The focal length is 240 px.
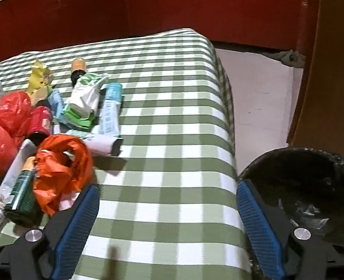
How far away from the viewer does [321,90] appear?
2.127 ft

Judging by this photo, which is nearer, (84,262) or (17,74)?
(84,262)

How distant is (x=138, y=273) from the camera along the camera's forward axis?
119 mm

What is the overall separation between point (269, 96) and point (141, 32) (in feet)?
4.41

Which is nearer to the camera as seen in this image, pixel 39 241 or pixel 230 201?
pixel 39 241

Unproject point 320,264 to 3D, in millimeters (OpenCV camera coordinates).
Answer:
(46, 40, 57)

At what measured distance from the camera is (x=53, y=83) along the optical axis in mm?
314

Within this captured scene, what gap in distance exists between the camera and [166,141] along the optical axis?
20.1 cm

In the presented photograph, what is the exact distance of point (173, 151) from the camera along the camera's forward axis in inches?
7.57

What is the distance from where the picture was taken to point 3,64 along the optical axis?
0.45 m

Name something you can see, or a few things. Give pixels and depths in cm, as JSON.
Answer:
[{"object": "black bag", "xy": [311, 196], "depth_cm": 33.4}]

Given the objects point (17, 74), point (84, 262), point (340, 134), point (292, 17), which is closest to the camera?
point (84, 262)

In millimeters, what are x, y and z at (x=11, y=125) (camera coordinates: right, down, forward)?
(-146, -12, 181)

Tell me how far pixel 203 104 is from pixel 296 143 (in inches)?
28.86

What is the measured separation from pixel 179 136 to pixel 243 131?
3.005 feet

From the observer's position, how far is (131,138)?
0.683 ft

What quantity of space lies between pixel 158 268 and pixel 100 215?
54 mm

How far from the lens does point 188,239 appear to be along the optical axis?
134 mm
